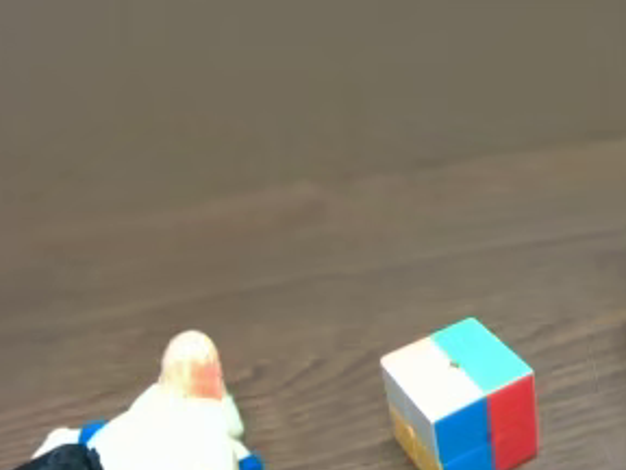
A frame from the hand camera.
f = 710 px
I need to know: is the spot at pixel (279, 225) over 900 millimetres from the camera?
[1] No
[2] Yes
[1]
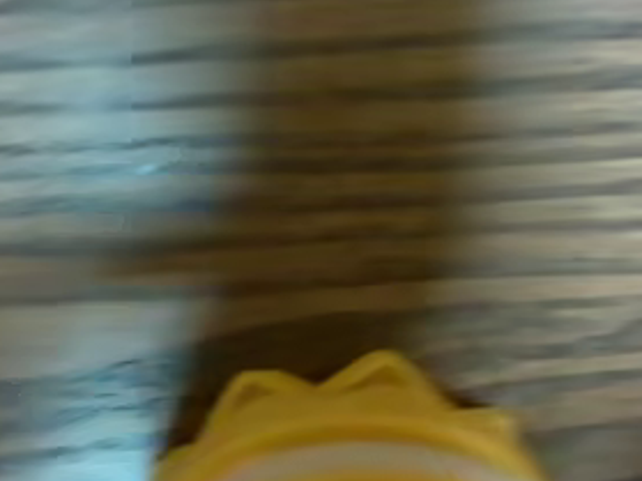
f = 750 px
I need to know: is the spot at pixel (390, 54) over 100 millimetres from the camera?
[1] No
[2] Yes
[1]
